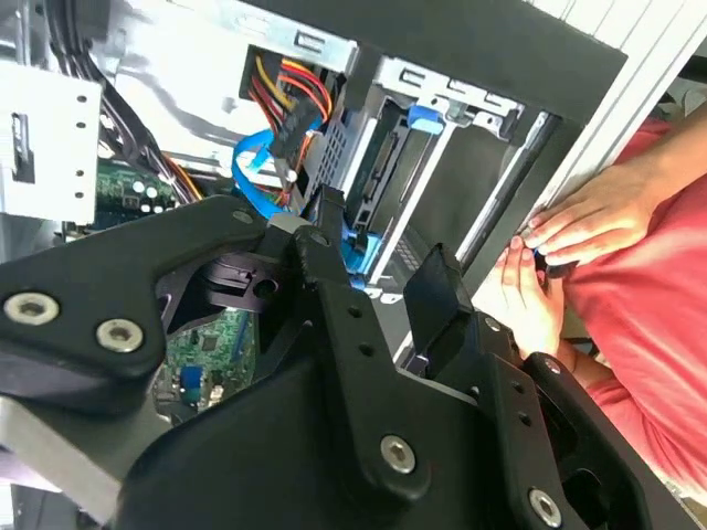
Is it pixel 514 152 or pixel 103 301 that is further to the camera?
pixel 514 152

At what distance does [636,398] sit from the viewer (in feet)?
2.24

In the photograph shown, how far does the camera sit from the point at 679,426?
63.0cm

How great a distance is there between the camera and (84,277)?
7.2cm

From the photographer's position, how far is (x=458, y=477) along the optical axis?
0.242 ft

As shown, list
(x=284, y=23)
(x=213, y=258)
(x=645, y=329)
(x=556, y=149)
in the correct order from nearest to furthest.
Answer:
(x=213, y=258) → (x=284, y=23) → (x=556, y=149) → (x=645, y=329)

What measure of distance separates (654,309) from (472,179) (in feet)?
1.69

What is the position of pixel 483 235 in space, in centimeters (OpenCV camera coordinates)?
(7.7, -1.5, 25.8)

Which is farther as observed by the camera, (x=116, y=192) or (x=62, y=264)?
(x=116, y=192)

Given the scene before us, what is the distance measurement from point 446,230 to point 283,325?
0.21 metres

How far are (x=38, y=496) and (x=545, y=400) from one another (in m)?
0.39

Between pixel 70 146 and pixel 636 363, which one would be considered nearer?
pixel 70 146

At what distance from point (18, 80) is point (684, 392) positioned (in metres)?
0.78

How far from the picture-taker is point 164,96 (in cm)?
31.6

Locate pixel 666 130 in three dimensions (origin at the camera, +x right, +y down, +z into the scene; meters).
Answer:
(0.433, -0.181, 0.595)

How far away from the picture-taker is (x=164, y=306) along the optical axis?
0.09m

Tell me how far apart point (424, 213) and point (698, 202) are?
49.8 cm

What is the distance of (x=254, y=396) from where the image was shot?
0.236 ft

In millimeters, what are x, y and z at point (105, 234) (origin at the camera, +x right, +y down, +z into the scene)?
(-47, -5, 83)

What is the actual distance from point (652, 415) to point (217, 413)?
796mm

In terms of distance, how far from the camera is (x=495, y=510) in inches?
2.71

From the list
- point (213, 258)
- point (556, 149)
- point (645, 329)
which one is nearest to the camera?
point (213, 258)

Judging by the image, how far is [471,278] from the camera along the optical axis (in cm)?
27.4
